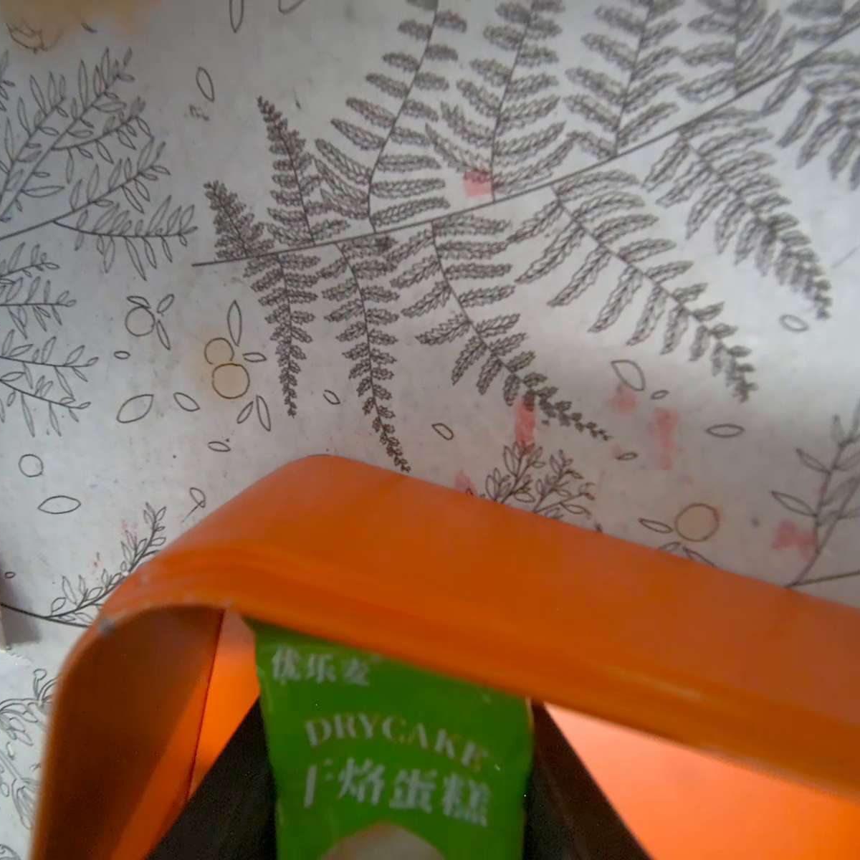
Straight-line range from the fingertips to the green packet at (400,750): 3 centimeters.
